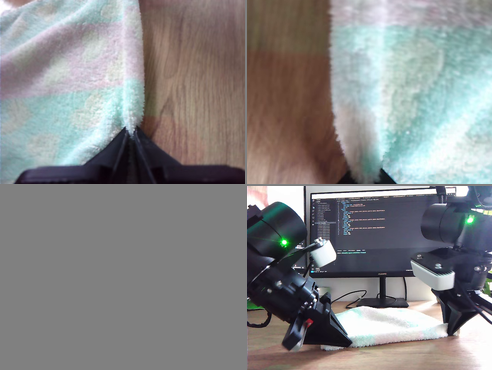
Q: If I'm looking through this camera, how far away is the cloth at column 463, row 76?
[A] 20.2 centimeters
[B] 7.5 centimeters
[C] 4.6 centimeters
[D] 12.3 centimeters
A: [D]
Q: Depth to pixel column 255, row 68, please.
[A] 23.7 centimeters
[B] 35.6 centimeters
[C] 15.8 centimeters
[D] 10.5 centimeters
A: [D]
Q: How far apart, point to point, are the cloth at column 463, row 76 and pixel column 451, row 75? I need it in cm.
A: 0.5 centimeters
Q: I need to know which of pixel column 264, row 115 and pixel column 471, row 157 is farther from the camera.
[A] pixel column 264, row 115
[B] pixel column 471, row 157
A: [B]
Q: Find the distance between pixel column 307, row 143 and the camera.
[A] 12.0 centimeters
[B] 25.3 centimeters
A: [A]
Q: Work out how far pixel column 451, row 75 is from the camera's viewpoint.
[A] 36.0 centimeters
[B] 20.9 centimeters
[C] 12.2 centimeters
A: [C]
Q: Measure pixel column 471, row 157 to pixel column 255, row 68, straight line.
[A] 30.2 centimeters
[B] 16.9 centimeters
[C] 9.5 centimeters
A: [C]
